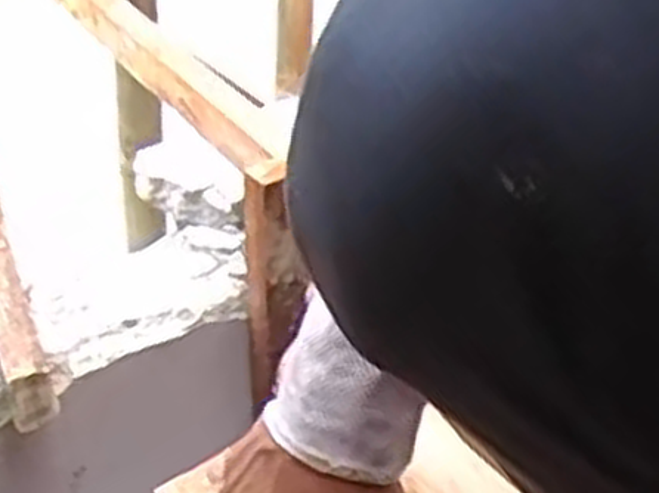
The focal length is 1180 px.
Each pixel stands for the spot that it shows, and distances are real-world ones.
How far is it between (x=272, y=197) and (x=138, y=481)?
0.392 m

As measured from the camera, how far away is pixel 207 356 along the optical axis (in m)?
1.227

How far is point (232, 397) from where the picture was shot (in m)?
1.273

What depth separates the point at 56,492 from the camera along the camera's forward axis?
1.214 meters

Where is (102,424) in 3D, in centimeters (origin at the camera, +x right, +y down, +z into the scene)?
(-23.3, 18.2, 119.1)

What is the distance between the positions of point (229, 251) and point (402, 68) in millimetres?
977

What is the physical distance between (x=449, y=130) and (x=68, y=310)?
0.968m

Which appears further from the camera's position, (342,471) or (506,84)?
(342,471)

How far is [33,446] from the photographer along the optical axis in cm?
115.3

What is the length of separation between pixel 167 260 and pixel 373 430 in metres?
0.790

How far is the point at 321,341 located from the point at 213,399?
0.801 meters

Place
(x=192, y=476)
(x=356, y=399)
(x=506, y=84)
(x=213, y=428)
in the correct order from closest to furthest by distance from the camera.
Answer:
(x=506, y=84) → (x=356, y=399) → (x=192, y=476) → (x=213, y=428)

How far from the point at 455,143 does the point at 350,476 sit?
25.4cm

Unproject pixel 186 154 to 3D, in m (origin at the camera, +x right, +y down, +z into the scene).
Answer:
(-0.152, -0.098, 1.260)

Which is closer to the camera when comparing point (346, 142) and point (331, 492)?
point (346, 142)

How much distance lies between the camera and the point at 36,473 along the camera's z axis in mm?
1182

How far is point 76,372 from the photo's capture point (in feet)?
3.730

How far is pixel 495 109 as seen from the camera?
0.248 metres

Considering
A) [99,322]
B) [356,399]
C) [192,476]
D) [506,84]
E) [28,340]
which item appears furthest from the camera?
[99,322]

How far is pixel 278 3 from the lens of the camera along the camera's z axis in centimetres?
243.1

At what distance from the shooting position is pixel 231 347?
1.227 m

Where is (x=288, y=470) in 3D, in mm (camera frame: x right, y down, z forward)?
(-17, 93, 483)

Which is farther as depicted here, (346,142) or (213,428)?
(213,428)
